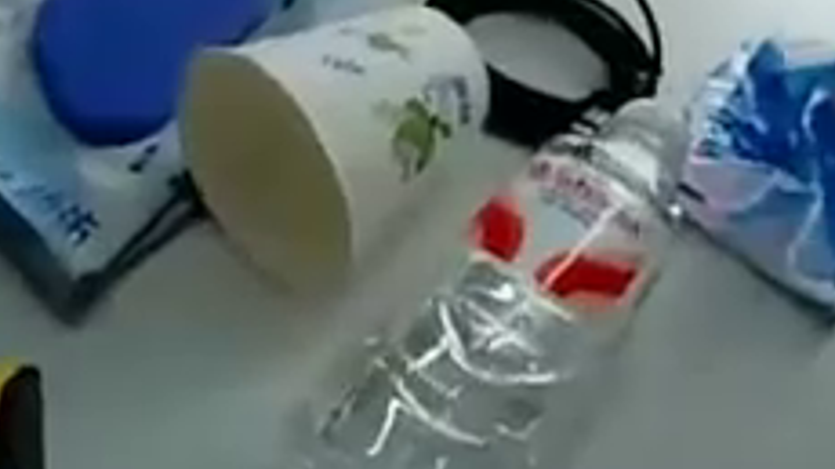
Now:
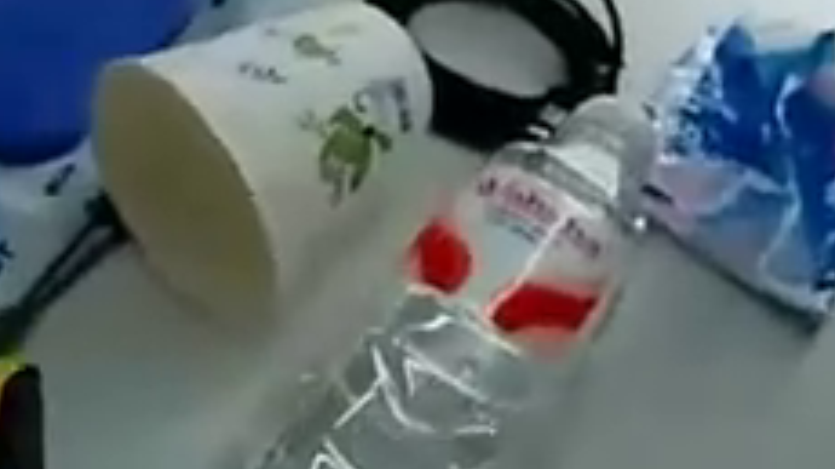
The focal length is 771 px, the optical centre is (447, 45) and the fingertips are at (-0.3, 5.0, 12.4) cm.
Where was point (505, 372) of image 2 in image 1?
[556, 334]
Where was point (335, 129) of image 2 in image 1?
[406, 116]
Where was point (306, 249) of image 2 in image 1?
[379, 220]
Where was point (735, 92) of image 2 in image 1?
[766, 104]
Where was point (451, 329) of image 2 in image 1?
[509, 295]
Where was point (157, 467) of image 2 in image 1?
[226, 423]
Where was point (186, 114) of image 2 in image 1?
[278, 95]
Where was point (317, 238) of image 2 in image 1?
[388, 211]
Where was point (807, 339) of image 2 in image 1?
[827, 331]
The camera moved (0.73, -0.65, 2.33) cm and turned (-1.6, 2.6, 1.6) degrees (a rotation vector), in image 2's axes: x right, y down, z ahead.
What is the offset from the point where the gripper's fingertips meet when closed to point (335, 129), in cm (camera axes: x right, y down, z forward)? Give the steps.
Match in image 1: (406, 116)
Lens distortion: small
With the camera's turn undone = (406, 116) rotated by (1.6, -2.6, -1.6) degrees = (373, 96)
Parallax in x = 373 - 335 = 38 px
Pixels from centre = 373 - 447 = -74 px
Depth = (focal length · move right - pixels from centre · move ahead) / parallax = (771 · 0.73 - (-74) · 2.33) / 38 = (562.83 - (-172.42)) / 38 = 735.25 / 38 = 19.3 cm
Right of the camera = (x - centre x) · depth / focal length = (335 - 447) · 19.3 / 771 = -2.8 cm
Down from the camera = (y - centre y) · depth / focal length = (129 - 45) · 19.3 / 771 = 2.1 cm
Offset = (right, down, depth) - fingertips = (-2.8, 2.1, 19.3) - (-0.3, 5.0, 12.4) = (-2.5, -2.9, 6.9) cm
Between the fingers? no
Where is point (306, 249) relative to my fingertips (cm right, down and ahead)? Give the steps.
Match in image 1: (379, 220)
Lens distortion: small
With the camera's turn undone = (379, 220) rotated by (1.6, -2.6, -1.6) degrees = (349, 201)
Parallax in y = 201 - 249 = -48 px
Pixels from centre = 201 - 45 = 156 px
Depth = (focal length · move down - pixels from centre · move ahead) / parallax = (771 · (-0.65) - 156 · 2.33) / (-48) = (-501.15 - 363.48) / (-48) = -864.63 / (-48) = 18.0 cm
Right of the camera ≈ -3.4 cm
Down from the camera ≈ 4.9 cm
Offset = (right, down, depth) - fingertips = (-3.4, 4.9, 18.0) - (-0.3, 5.0, 12.4) = (-3.1, -0.1, 5.6) cm
Between the fingers? no
